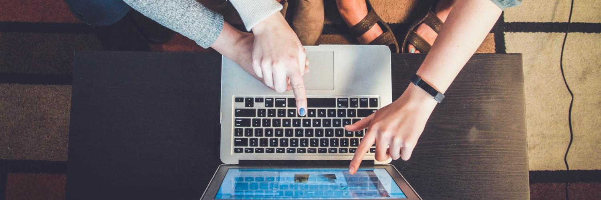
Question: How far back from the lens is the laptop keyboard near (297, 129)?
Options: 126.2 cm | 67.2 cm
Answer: 67.2 cm

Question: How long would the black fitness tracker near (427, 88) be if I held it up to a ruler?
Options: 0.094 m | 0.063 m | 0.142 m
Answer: 0.063 m

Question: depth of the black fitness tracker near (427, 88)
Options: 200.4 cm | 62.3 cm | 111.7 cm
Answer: 62.3 cm

